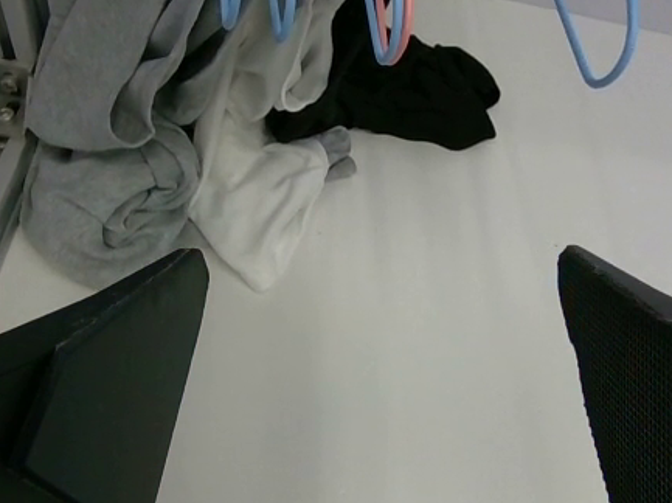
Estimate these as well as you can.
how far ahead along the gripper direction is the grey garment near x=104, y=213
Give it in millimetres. 172 millimetres
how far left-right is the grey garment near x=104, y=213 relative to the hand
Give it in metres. left 0.189 metres
